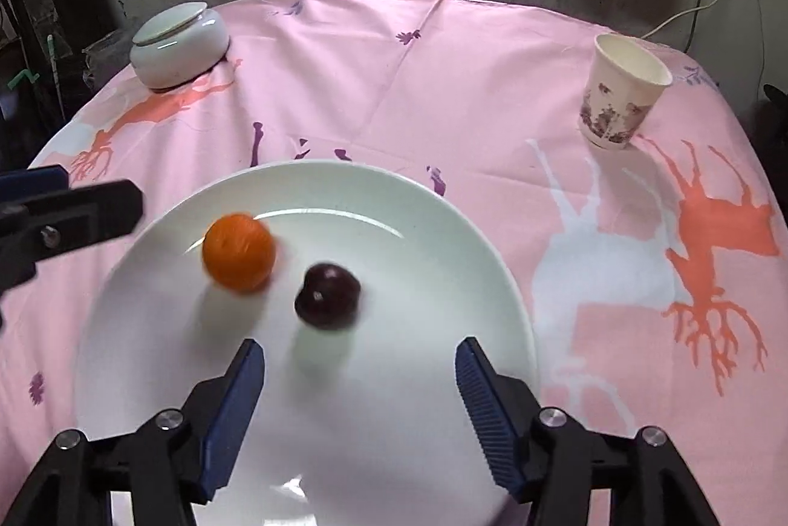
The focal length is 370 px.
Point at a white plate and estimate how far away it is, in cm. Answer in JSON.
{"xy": [361, 485], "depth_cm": 15.4}
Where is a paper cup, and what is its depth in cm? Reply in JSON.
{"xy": [626, 80], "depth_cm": 20.0}
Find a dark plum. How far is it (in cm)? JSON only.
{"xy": [328, 302], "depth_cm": 18.5}
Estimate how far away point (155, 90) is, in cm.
41.6
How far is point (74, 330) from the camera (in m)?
0.224
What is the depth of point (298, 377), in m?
0.189
